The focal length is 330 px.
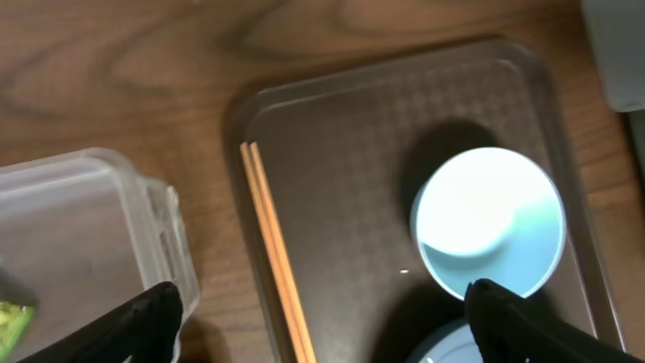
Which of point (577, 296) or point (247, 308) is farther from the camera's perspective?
point (577, 296)

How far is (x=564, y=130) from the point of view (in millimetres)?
311

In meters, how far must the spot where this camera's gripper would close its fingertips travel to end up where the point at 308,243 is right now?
0.187

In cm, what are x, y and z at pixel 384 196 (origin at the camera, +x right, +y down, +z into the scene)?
(5.3, 1.2, 29.0)

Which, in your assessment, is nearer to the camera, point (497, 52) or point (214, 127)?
point (214, 127)

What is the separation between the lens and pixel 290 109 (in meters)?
0.285

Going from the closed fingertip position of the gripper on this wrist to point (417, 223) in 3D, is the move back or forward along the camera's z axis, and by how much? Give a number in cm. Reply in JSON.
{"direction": "forward", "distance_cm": 16.7}

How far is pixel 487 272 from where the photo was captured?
0.283 metres

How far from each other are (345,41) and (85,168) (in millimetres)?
225

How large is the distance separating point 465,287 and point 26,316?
34.3cm

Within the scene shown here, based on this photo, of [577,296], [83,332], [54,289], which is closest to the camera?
[83,332]

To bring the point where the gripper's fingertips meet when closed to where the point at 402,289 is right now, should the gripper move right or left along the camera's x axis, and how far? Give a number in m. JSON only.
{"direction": "right", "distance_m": 0.069}

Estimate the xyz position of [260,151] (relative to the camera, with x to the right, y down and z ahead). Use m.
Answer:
(-0.055, -0.026, 0.281)

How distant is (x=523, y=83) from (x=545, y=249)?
0.157 meters

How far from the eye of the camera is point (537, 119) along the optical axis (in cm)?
30.9

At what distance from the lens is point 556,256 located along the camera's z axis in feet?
0.823

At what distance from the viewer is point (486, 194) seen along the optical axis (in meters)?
0.295

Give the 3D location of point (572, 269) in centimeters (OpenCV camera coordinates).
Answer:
(23.3, 8.2, 30.4)

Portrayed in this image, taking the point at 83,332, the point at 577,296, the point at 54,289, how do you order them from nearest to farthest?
the point at 83,332, the point at 54,289, the point at 577,296

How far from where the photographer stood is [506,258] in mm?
282

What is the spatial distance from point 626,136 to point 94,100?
1.616ft

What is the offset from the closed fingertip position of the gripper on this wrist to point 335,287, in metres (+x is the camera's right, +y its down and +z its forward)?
(0.010, 0.057, 0.185)

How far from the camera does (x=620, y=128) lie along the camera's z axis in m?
0.319

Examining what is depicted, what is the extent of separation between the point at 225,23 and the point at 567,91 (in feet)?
1.082

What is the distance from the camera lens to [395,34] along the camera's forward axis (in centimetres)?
30.0

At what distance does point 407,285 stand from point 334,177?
0.376 feet

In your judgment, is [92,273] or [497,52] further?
[497,52]
